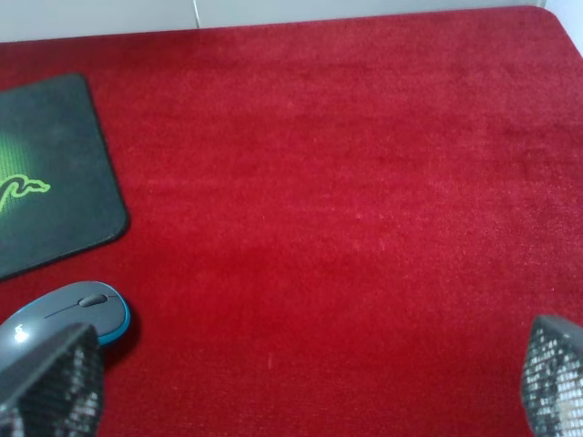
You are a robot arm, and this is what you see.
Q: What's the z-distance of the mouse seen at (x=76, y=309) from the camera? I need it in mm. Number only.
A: 385
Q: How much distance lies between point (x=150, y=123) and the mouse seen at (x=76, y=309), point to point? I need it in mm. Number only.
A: 236
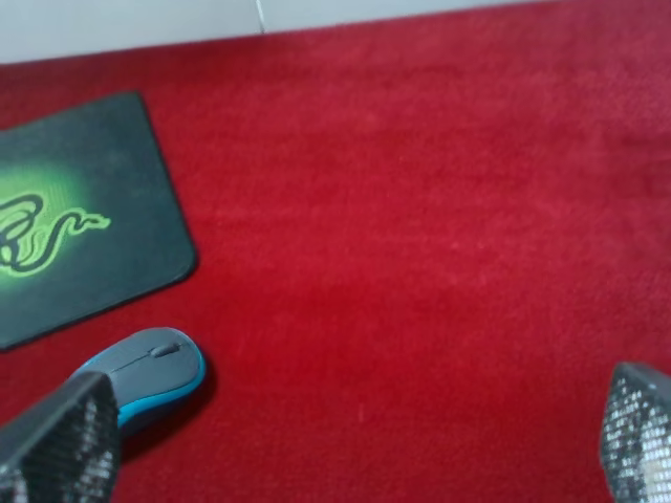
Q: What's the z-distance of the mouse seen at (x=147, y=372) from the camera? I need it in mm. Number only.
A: 400
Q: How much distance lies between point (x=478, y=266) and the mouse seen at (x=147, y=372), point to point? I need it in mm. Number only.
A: 237
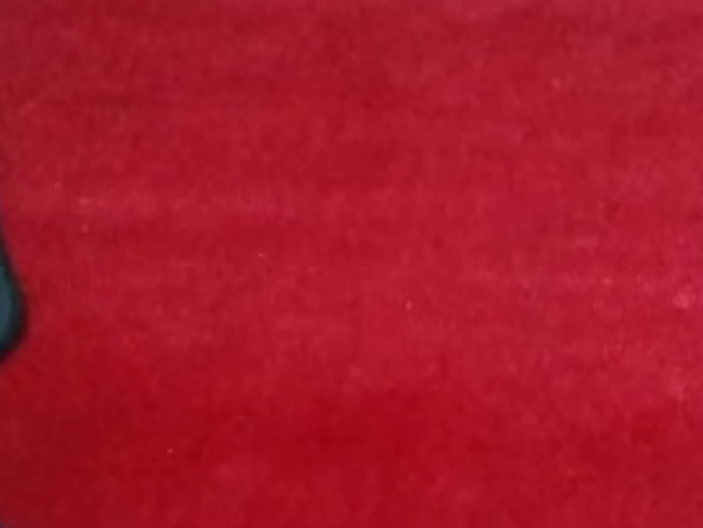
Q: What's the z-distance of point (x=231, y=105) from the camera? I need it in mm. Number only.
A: 539
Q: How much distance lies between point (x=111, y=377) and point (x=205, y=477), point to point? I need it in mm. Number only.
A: 47
